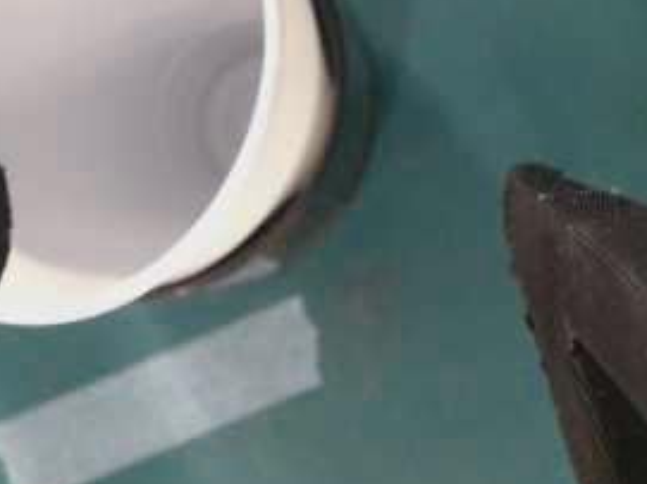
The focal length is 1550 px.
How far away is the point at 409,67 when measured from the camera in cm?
30.7

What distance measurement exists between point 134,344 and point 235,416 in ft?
0.082

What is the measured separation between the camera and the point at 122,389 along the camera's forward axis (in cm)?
31.4

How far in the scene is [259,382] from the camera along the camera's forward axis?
1.017 ft

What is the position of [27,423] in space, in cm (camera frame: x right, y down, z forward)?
(-6.0, 3.7, 31.6)

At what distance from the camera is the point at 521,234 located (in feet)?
0.497

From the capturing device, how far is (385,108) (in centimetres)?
30.7

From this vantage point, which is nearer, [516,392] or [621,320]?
[621,320]

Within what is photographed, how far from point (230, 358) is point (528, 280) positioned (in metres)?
0.167

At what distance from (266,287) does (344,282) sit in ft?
0.052

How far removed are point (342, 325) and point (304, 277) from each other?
0.48 inches

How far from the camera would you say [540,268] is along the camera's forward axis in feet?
0.474

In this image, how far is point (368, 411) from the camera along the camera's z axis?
12.11 inches

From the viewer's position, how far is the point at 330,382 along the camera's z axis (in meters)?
0.308

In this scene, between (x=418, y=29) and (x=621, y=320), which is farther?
(x=418, y=29)

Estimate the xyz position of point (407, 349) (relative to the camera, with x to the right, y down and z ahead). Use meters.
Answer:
(0.016, 0.021, 0.307)

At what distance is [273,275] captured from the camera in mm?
310

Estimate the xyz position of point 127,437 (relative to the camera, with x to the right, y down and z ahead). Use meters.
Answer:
(-0.039, 0.039, 0.314)

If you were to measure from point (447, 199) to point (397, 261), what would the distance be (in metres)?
0.016

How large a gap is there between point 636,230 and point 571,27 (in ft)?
0.598
